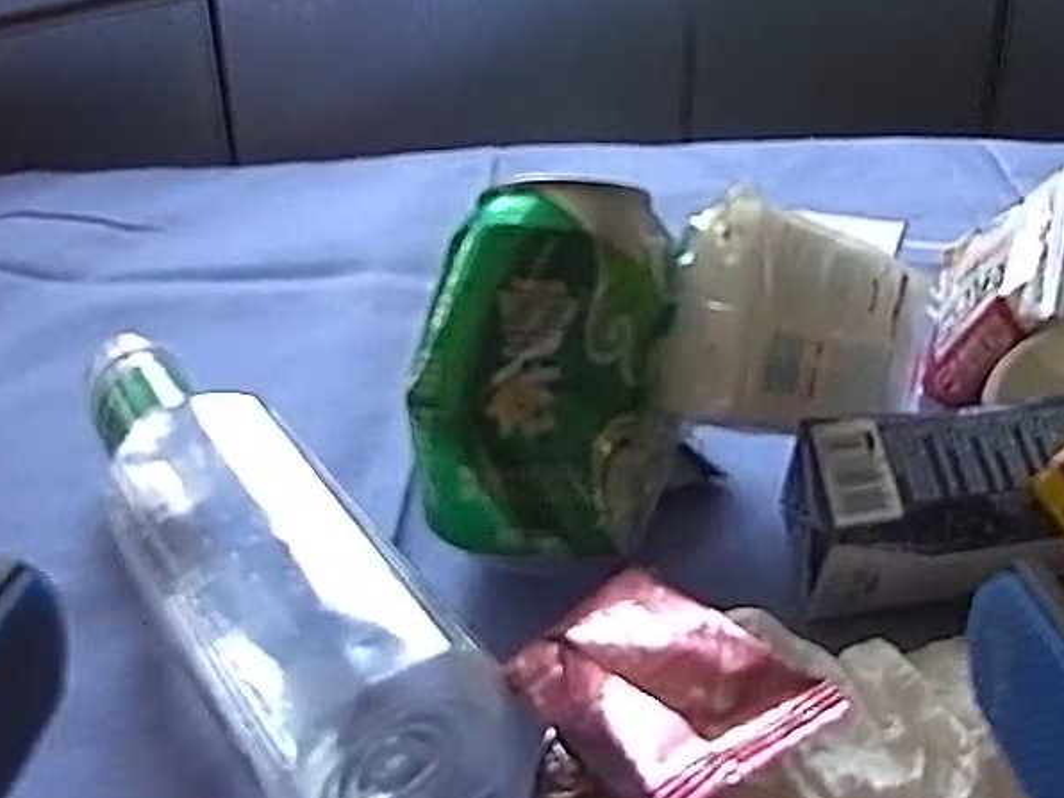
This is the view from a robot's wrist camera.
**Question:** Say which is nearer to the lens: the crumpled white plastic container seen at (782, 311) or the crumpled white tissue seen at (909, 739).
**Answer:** Going with the crumpled white tissue.

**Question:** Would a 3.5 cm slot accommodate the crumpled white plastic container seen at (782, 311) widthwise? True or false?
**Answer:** false

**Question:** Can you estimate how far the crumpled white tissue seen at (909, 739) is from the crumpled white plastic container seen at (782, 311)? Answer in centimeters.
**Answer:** Roughly 12.1 cm in a straight line.

